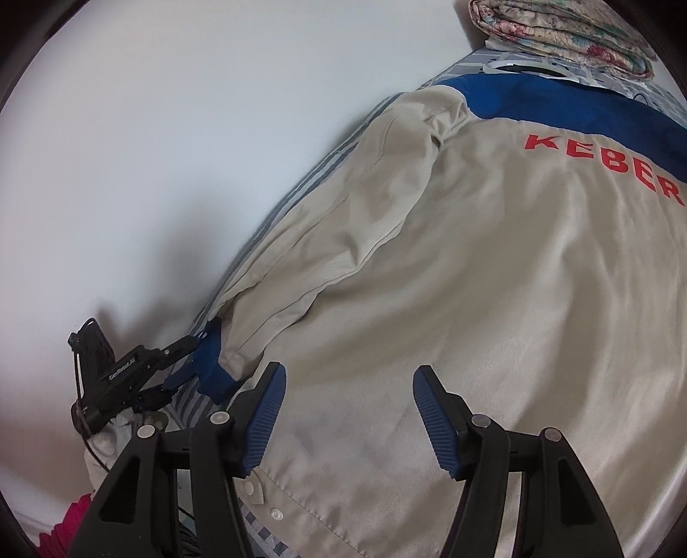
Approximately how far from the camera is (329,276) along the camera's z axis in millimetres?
258

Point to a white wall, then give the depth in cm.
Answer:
(150, 150), 23.9 cm

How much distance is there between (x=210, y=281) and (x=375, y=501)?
37.2 centimetres

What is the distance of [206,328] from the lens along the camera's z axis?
307mm

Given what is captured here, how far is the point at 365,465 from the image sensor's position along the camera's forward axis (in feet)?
0.55

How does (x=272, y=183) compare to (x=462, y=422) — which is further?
(x=272, y=183)

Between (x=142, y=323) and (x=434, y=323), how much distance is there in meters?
0.40

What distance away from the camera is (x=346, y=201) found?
11.29 inches

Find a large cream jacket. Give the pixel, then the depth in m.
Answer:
[451, 279], 0.204 m

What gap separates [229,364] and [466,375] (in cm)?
22.6

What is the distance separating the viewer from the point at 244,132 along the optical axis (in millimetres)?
323

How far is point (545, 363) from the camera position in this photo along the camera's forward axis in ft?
0.46

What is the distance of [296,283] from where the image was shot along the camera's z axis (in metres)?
0.27

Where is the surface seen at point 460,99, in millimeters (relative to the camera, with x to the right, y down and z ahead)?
(174, -295, 284)

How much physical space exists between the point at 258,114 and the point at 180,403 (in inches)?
17.36

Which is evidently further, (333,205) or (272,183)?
(272,183)

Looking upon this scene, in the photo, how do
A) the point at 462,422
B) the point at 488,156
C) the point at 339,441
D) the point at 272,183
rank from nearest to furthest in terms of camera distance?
the point at 462,422 → the point at 339,441 → the point at 488,156 → the point at 272,183

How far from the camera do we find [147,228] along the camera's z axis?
0.28m

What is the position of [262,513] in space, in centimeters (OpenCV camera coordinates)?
(-7.6, 20.0, 18.1)
